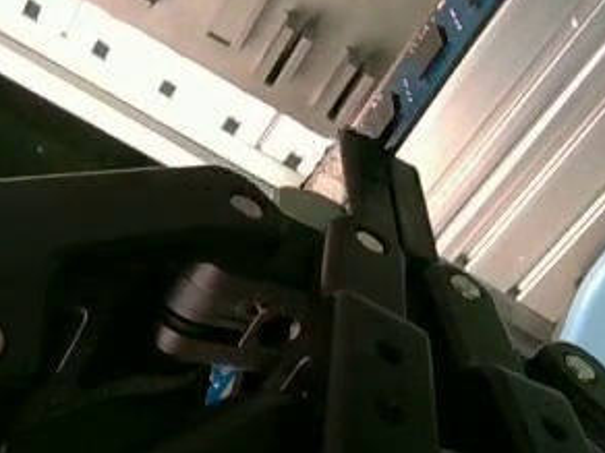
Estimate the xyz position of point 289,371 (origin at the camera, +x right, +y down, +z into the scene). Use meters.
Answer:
(-0.002, 0.019, 0.105)

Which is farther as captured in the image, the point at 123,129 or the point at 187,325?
the point at 123,129

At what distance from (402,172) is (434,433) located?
0.263 ft

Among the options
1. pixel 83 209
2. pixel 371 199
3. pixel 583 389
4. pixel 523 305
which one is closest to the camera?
pixel 83 209

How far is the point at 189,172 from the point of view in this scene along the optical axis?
118mm

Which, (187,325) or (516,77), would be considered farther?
(516,77)

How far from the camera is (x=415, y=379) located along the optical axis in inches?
3.76

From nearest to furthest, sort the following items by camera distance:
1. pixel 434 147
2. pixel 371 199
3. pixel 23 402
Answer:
pixel 23 402 < pixel 371 199 < pixel 434 147

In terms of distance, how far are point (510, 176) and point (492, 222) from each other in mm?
30

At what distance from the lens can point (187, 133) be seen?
1.507 feet

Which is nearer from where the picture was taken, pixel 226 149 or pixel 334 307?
pixel 334 307

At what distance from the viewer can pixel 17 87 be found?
4.191ft

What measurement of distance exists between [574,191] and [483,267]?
0.228 feet

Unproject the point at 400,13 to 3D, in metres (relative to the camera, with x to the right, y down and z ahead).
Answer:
(0.049, -0.107, 0.415)

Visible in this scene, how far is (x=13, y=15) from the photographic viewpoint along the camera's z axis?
1.419 ft

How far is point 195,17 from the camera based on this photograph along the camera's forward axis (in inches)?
16.53

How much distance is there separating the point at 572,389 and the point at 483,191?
355mm

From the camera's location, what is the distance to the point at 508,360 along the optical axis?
0.388 feet

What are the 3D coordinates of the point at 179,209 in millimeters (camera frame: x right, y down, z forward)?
(-16, -2, 107)

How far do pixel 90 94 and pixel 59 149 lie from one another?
0.923 meters

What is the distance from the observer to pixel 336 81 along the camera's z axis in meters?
0.413

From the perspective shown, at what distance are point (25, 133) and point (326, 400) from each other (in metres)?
1.318

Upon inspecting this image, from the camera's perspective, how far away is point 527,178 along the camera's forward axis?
46.1 centimetres
